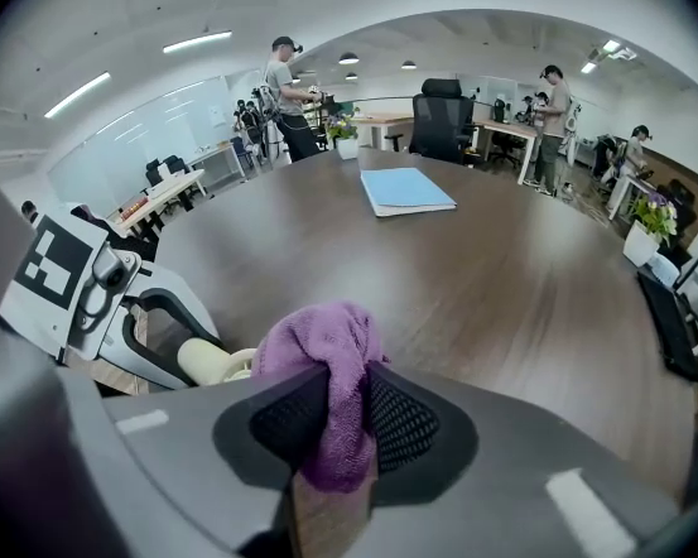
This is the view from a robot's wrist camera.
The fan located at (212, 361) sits 0.14 m from the camera.
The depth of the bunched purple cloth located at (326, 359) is 0.10 m.
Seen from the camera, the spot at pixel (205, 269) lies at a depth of 0.28 m.
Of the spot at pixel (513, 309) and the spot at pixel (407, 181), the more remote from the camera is the spot at pixel (407, 181).
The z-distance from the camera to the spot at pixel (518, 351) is 0.14 m.
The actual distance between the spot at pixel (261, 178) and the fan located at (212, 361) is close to 0.62 m.
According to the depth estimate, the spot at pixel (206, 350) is 0.15 m from the camera.
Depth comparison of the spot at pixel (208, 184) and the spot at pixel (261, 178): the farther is the spot at pixel (208, 184).
